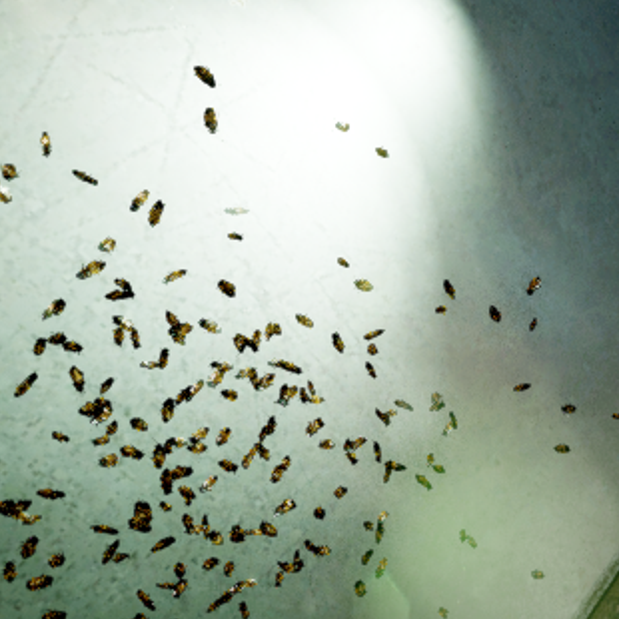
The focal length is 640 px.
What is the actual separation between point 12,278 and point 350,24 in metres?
0.68

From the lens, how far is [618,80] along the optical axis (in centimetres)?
128

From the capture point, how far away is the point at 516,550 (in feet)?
3.96

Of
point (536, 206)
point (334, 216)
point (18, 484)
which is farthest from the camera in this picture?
point (536, 206)

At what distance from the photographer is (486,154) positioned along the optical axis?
3.92 ft

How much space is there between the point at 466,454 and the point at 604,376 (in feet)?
1.17

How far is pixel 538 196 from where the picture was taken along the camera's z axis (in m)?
1.22

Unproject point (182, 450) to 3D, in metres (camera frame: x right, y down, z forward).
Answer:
(-0.20, 0.23, 1.05)

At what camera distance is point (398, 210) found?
1.15 m

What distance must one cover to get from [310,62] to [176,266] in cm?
41

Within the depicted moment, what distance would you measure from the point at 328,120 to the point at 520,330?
1.74 ft

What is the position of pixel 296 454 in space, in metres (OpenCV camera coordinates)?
(-0.02, 0.25, 1.09)

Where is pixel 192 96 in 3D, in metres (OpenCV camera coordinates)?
(-0.17, -0.33, 1.06)

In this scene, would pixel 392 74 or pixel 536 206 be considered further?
pixel 536 206

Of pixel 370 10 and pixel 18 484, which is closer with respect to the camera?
pixel 18 484

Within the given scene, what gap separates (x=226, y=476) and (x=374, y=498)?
0.27 m

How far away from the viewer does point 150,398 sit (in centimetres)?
104

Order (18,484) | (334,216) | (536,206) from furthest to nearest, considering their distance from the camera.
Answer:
(536,206) > (334,216) > (18,484)

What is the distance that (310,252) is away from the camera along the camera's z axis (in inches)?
43.5

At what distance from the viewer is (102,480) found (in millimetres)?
1016

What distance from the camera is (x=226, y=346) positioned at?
3.50 feet

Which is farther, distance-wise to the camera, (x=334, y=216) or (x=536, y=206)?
(x=536, y=206)

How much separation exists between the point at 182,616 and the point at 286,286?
562 mm
